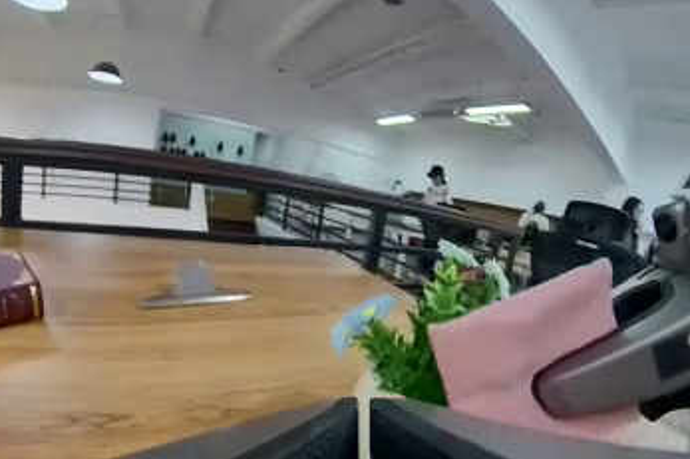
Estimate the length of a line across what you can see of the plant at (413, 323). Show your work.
True span ≈ 11.5 cm
Edges: (380, 384), (456, 247)
Apparent span = √((456 - 380)² + (384 - 247)²) = 157 px
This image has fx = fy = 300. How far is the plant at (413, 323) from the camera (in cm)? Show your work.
Depth = focal length × true span / apparent span = 300 × 11.5 / 157 = 22.0 cm
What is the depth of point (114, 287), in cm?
39.1
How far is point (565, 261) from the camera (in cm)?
122.3
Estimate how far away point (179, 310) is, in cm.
38.4
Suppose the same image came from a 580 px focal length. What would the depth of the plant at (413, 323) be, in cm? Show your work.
Depth = focal length × true span / apparent span = 580 × 11.5 / 157 = 42.5 cm
